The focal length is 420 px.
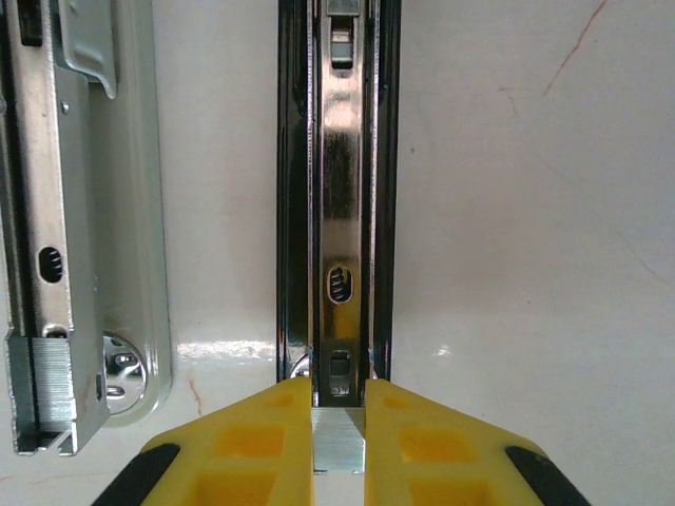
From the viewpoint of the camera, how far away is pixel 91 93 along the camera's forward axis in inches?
4.22

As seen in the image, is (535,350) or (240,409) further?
(535,350)

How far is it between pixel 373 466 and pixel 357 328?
0.124ft

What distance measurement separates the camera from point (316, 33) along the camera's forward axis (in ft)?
0.29

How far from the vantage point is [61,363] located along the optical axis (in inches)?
4.05

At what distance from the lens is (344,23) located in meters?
0.09

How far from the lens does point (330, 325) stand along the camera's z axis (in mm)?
95

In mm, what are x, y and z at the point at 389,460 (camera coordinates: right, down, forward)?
(8, 30, 60)

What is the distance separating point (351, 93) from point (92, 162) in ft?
0.24

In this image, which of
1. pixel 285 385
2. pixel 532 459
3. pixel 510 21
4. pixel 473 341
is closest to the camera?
pixel 532 459

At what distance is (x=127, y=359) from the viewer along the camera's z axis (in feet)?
0.41

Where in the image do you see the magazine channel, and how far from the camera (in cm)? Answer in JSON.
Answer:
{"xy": [338, 212], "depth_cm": 9.3}

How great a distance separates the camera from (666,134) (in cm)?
12.1

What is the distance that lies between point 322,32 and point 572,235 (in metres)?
0.10

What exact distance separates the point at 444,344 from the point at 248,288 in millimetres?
66

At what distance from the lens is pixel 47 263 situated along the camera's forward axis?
102 millimetres

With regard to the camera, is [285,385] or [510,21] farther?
[510,21]

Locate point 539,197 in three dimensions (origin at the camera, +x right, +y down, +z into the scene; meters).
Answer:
(0.062, -0.017, 0.125)
